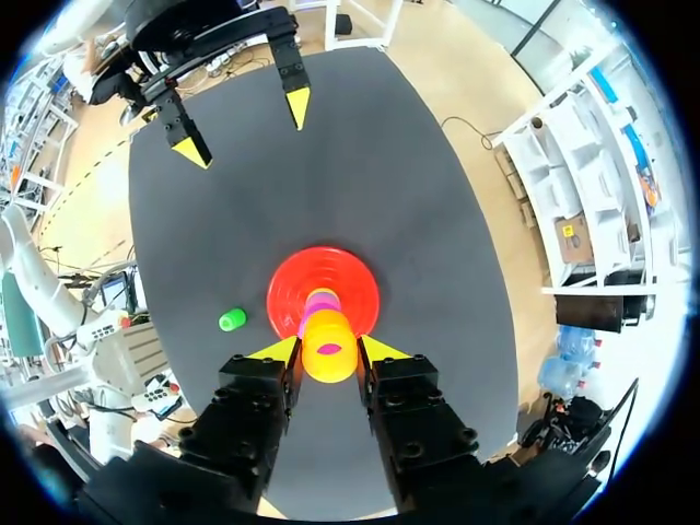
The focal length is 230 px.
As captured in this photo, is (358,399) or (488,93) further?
(488,93)

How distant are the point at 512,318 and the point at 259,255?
50.1 cm

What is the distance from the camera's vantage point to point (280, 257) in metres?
0.354

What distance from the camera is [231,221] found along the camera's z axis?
354mm

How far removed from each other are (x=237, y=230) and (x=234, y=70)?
167.8cm

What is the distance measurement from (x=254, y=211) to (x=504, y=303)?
0.496 metres

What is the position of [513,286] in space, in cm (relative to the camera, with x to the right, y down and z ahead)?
(106.0, 18.3, 108.7)

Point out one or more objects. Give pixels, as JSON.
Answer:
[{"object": "orange cylinder", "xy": [328, 346]}]

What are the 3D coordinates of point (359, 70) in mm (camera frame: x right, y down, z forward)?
(49, -406, 385)

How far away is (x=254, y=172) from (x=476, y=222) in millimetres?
408

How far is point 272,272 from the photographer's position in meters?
0.351

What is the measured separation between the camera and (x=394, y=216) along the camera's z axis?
366mm

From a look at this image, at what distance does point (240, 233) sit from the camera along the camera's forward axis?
0.353 meters

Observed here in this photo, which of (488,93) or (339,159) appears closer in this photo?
(339,159)

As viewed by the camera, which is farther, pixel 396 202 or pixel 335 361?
pixel 396 202

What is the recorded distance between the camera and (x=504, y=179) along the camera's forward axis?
3.734 ft

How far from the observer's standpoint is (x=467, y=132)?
1.153m

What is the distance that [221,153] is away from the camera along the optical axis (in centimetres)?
36.1
